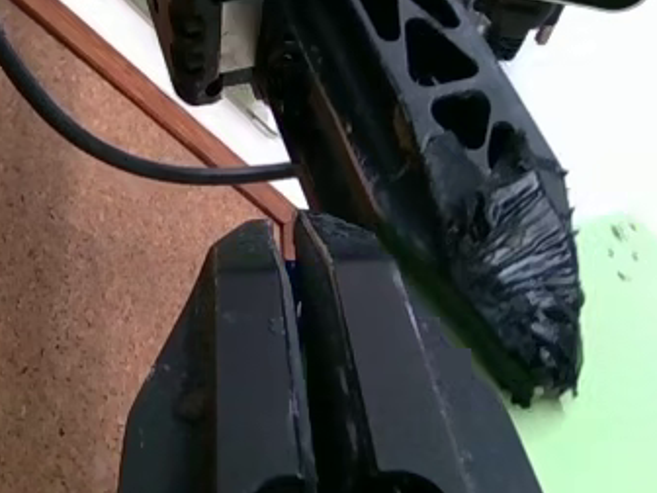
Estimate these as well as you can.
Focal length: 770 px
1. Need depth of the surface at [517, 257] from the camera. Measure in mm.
around 100 millimeters
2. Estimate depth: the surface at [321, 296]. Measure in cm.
around 7.9 centimeters
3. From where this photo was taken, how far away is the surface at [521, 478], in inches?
around 2.6 inches
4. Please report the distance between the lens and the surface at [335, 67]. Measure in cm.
around 11.3 centimeters
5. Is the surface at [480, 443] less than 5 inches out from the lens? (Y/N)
Y
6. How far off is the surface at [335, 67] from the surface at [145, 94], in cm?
around 20.9 centimeters
